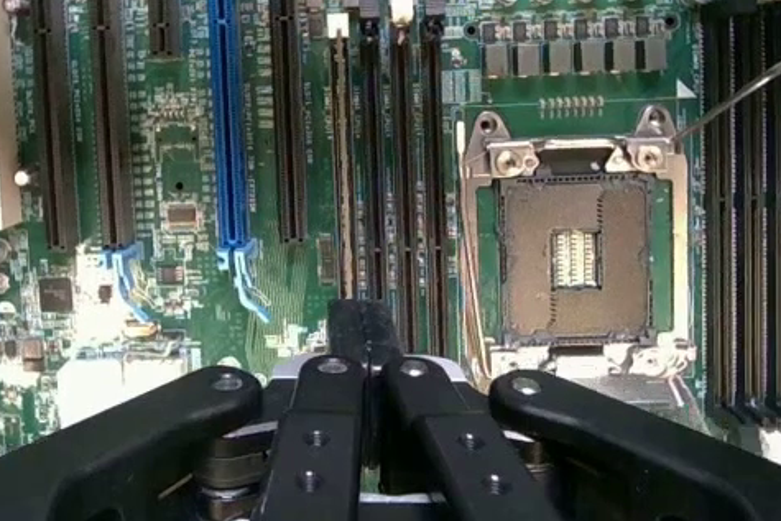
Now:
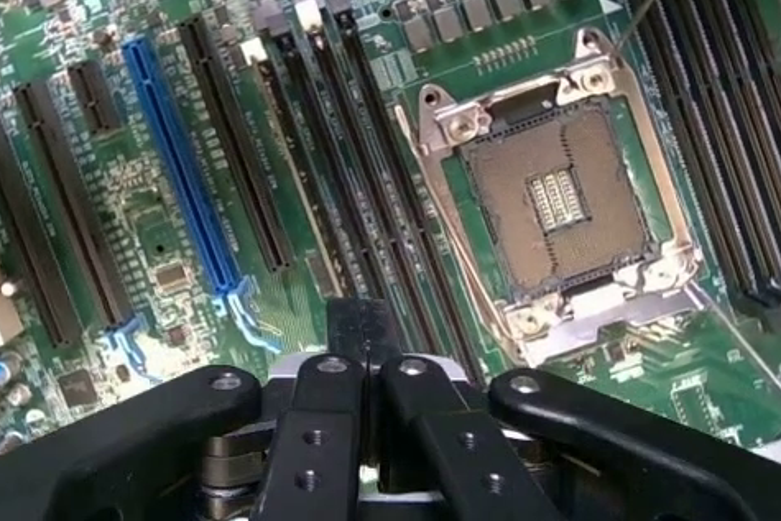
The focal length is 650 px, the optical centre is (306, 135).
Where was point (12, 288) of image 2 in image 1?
[25, 179]
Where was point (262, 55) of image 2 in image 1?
[345, 31]
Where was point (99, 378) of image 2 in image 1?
[80, 292]
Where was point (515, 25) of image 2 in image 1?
[589, 81]
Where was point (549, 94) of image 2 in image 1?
[601, 157]
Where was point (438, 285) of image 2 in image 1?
[436, 305]
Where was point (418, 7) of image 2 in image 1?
[503, 34]
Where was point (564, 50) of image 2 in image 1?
[627, 120]
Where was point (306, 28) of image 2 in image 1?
[393, 20]
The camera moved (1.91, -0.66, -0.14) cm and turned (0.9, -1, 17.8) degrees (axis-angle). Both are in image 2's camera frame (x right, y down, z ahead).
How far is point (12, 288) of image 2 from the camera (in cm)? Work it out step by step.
Match in image 1: (25, 179)
Lens distortion: small
Corrected for the turn = (25, 179) rotated by (-0.9, 1, -17.8) degrees = (66, 270)
Disparity in x = 66 - 12 = 54 px
Pixels from centre = 66 - 306 = -240 px
Depth = (focal length × move right - pixels from centre × move ahead) / disparity = (650 × 1.91 - (-240) × (-0.14)) / 54 = (1241.5 - 33.6) / 54 = 1207.9 / 54 = 22.4 cm
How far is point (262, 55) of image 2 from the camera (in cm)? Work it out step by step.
Match in image 1: (345, 31)
Lens distortion: small
Corrected for the turn = (345, 31) rotated by (-0.9, 1, -17.8) degrees = (324, 33)
Disparity in x = 324 - 262 = 62 px
Pixels from centre = 324 - 306 = 18 px
Depth = (focal length × move right - pixels from centre × move ahead) / disparity = (650 × 1.91 - 18 × (-0.14)) / 62 = (1241.5 - (-2.52)) / 62 = 1244.02 / 62 = 20.1 cm
